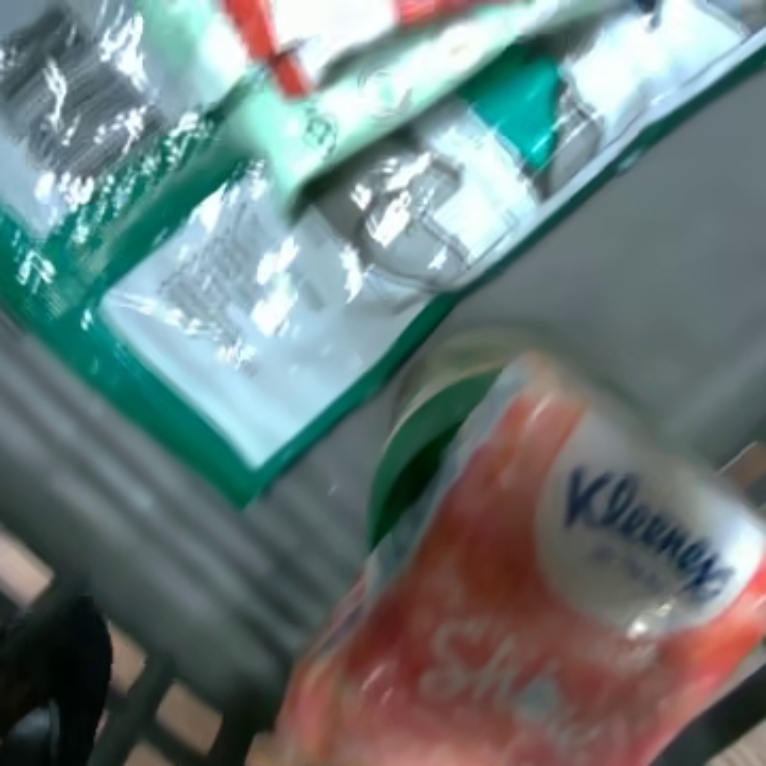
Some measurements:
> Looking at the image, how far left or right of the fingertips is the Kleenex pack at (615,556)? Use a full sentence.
The arm's lateral step to align the jaws with the Kleenex pack at (615,556) is 21mm right.
